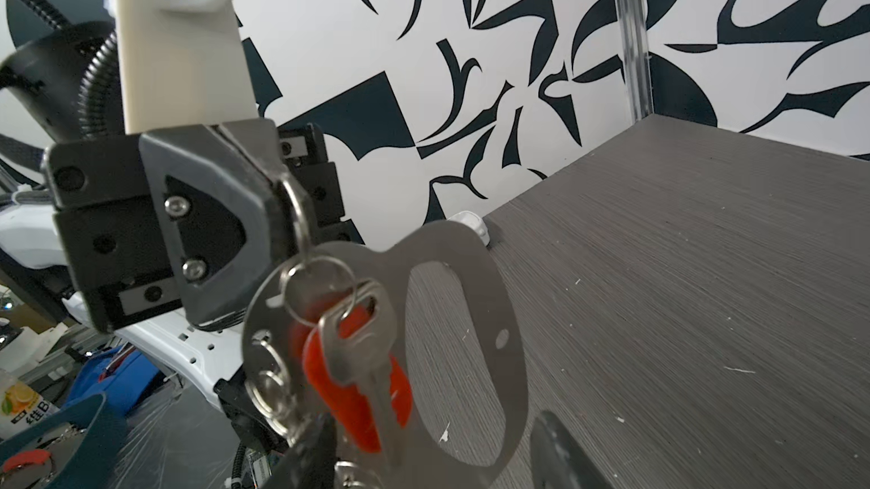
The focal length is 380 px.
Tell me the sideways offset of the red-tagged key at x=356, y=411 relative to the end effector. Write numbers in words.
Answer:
left eighteen millimetres
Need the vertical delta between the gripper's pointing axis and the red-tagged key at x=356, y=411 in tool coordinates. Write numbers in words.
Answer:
up seven millimetres
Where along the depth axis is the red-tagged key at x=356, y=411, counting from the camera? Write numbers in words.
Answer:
ninety millimetres
